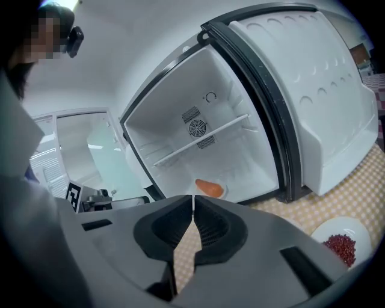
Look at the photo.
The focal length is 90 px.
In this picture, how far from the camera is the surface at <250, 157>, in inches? 15.1 in
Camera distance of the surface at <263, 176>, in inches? 9.9 in
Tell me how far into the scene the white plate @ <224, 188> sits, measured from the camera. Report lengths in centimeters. 30.0 cm
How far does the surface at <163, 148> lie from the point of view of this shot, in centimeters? 43.6 cm
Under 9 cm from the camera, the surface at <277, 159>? nope
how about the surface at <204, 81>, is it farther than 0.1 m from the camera yep
